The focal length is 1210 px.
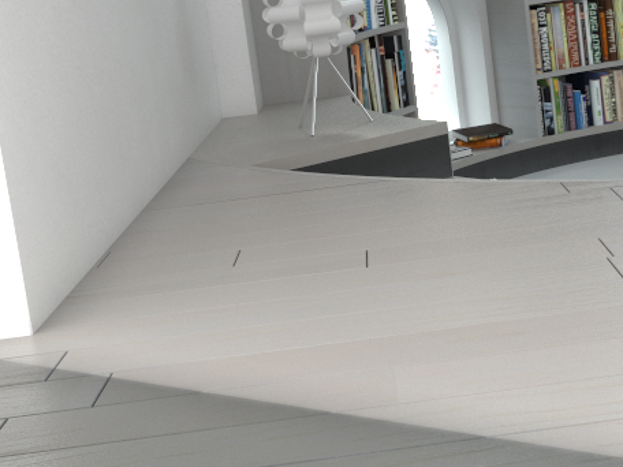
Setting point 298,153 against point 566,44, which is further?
point 566,44

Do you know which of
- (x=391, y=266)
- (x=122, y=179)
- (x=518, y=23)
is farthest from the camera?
(x=518, y=23)

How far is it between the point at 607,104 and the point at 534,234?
4485 millimetres

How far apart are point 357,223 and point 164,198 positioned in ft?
2.41

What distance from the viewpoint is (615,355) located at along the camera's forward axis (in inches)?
58.6

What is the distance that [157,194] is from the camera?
3.08 m

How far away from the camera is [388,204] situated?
101 inches

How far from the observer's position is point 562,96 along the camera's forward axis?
6.33m

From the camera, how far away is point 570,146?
6.36m

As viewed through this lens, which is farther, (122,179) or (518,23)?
(518,23)

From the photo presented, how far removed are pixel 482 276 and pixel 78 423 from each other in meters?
0.69

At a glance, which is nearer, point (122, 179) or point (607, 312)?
point (607, 312)

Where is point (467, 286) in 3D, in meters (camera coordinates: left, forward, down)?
(-0.24, 1.88, 0.08)

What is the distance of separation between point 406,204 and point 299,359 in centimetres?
95

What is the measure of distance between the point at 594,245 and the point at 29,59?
3.33 ft

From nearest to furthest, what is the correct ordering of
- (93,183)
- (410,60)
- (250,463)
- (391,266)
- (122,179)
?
1. (250,463)
2. (391,266)
3. (93,183)
4. (122,179)
5. (410,60)

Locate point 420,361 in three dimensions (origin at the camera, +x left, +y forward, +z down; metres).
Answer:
(-0.14, 1.58, 0.16)

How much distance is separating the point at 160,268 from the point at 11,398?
2.11 feet

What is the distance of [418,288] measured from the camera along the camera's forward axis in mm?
1909

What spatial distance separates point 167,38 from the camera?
351 centimetres

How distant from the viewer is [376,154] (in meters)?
3.55

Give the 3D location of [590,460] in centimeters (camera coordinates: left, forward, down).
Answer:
(-28, 121, 23)

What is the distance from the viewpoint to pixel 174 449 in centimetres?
141
